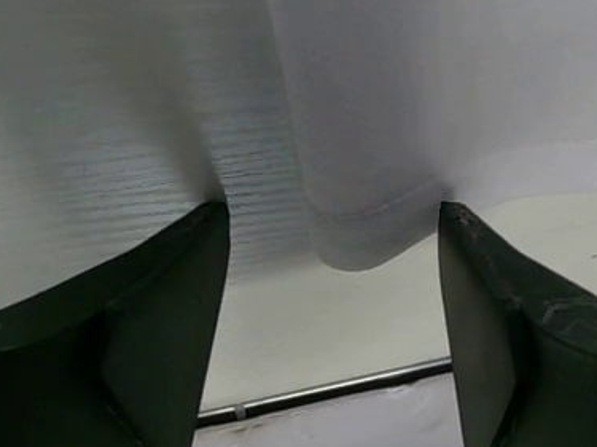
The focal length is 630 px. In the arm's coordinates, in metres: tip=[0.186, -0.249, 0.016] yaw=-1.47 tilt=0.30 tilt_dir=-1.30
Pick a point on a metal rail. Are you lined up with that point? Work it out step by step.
Metal rail: at (333, 390)
Spot straight below the gripper: (329, 213)
Offset right in the image ~ 0.000 m
Offset up in the image ~ -0.139 m
Image right, in the arm's axes = (cos(yaw), sin(yaw)) = (cos(-1.47), sin(-1.47)) = (0.101, -0.995)
Image up, in the arm's axes = (-sin(yaw), cos(yaw)) = (0.995, 0.101)
Move = offset right * image right + offset up * image up = 0.000 * (0.101, -0.995) + (-0.139) * (0.995, 0.101) = (-0.138, -0.014) m
Goal = tip + move = (0.186, -0.249) + (-0.138, -0.014) = (0.048, -0.263) m
Distance to move = sqrt((-0.138)**2 + (-0.014)**2) = 0.139 m
Lined up (within 0.02 m)? 0.139 >= 0.02, so no
